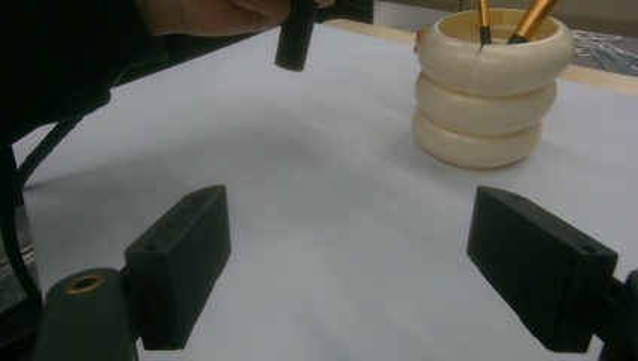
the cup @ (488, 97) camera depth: 8.8 inches
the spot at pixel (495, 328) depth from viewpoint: 6.9 inches
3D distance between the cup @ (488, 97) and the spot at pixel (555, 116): 5.7 inches
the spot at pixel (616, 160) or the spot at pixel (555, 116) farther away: the spot at pixel (555, 116)
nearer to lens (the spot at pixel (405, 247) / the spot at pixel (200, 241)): the spot at pixel (200, 241)
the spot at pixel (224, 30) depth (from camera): 9.3 inches
